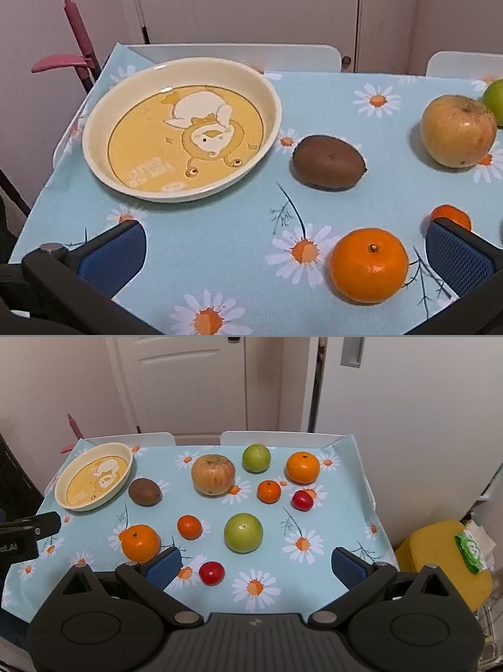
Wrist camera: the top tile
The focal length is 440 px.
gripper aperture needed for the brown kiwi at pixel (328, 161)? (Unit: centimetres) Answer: 6.6
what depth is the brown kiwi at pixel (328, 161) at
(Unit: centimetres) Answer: 37.0
